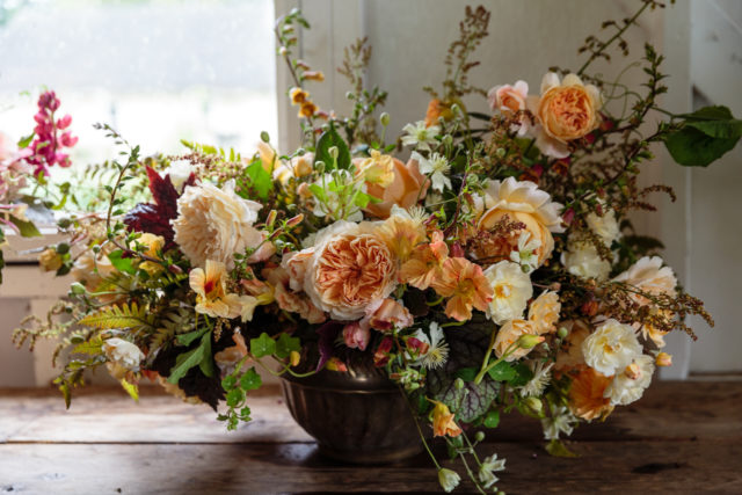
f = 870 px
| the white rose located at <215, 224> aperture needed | 8 cm |
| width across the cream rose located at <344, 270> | 10 cm |
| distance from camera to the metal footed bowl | 95 cm |
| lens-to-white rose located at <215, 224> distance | 83 cm |
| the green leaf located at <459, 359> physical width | 7 cm |
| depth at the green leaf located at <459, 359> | 87 cm |
